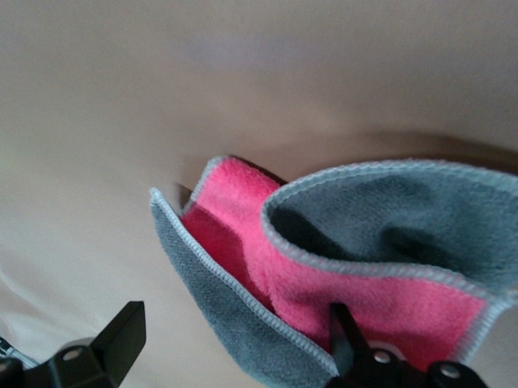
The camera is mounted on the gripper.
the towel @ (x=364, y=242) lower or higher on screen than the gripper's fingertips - higher
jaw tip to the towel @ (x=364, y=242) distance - 7.2 cm
